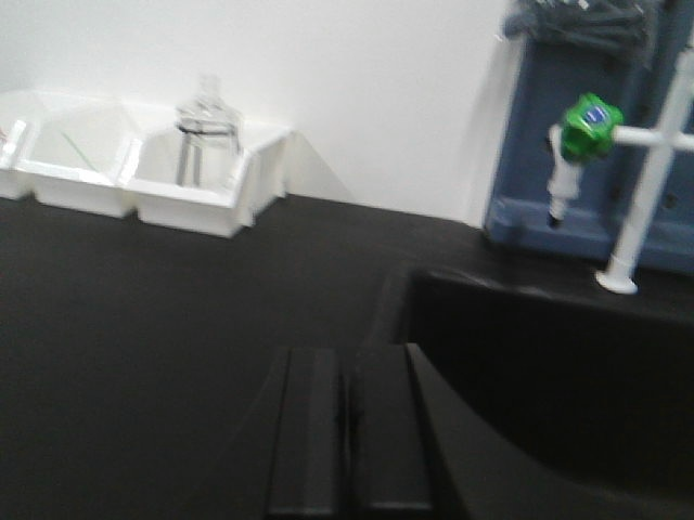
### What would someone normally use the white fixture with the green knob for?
It looks like a tap, which is used to turn a flow of water on and off.

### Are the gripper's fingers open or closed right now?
Closed, or very nearly so

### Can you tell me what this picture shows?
A gripper reaches over a dark countertop with a recessed basin on the right, a white fixture with a green knob beside a blue object, and white bins along the wall at the left.

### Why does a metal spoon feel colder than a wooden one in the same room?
Metal conducts heat away from your hand faster than wood does, so it feels colder even at the same temperature.

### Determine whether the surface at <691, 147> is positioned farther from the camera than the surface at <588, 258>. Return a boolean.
False

